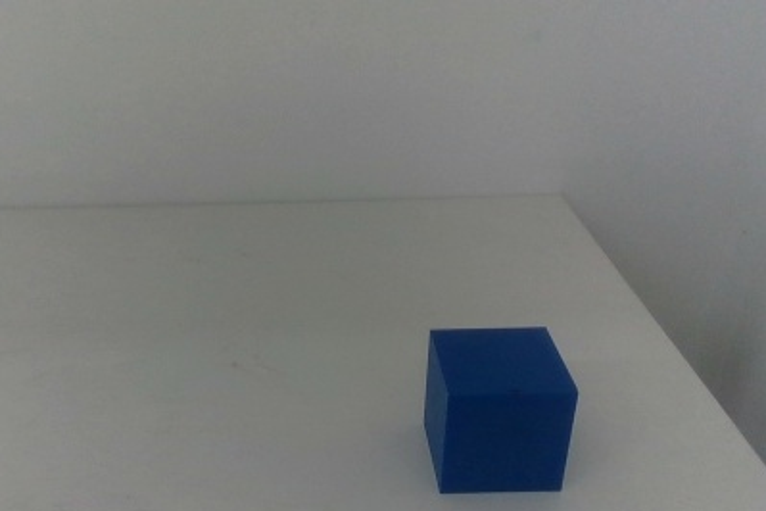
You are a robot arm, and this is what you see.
How much distance separates the camera from the blue cube in mm?

341

Wider than 30 mm? I mean the blue cube.

Yes

